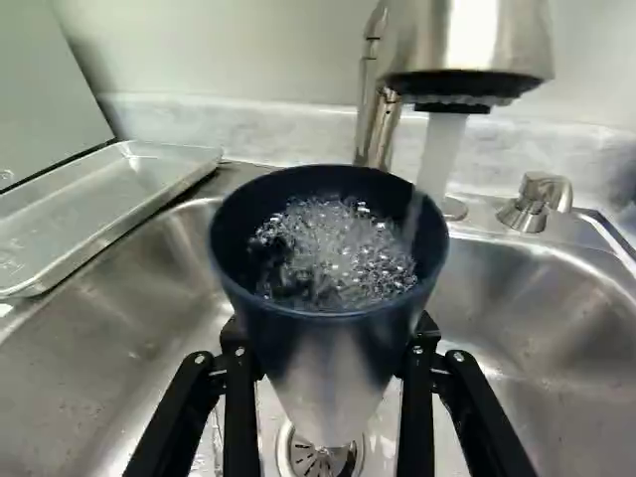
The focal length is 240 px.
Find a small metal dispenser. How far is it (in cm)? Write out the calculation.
Position in the image: (537, 202)
Edge pixels: (519, 232), (560, 175)
Apparent size = √((560 − 519)² + (232 − 175)²) = 70 px
Physical size ≈ 7.5 cm
Depth = focal length × physical size / apparent size = 240 × 7.5 / 70 = 25.7 cm
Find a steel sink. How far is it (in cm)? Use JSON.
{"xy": [90, 369], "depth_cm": 25.9}
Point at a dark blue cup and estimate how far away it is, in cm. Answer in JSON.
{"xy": [328, 343], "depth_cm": 7.0}
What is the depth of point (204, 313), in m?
0.405
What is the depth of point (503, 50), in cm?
6.1
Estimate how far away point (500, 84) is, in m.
0.066
